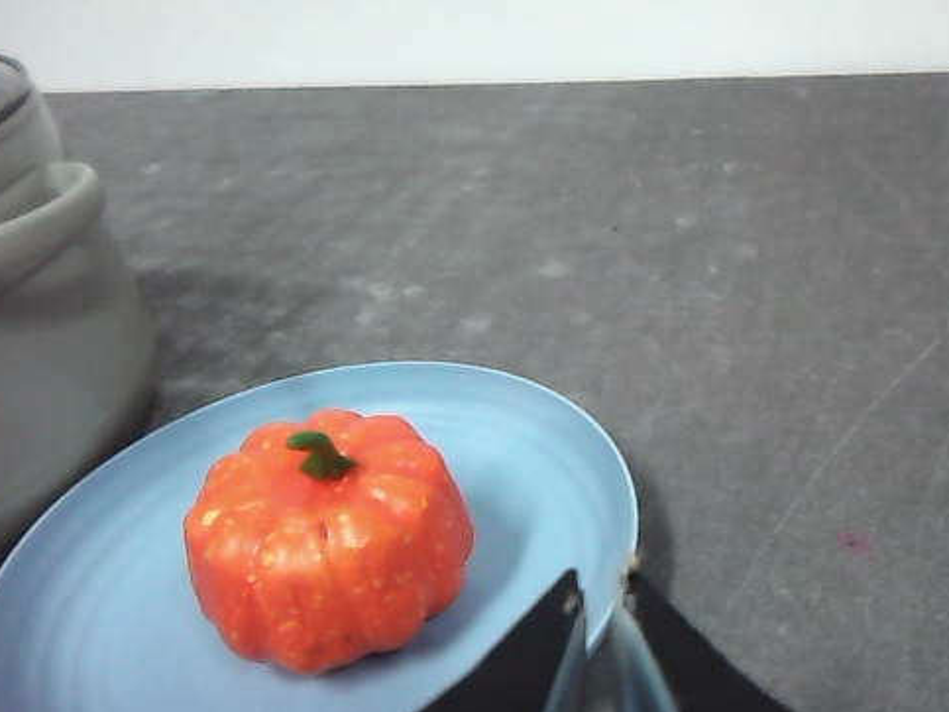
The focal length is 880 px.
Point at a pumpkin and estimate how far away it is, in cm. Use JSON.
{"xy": [327, 537], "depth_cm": 23.6}
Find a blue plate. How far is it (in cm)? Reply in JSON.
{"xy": [75, 622], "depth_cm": 28.0}
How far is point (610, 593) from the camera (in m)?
0.26
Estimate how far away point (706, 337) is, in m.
0.40
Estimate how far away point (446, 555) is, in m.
0.26
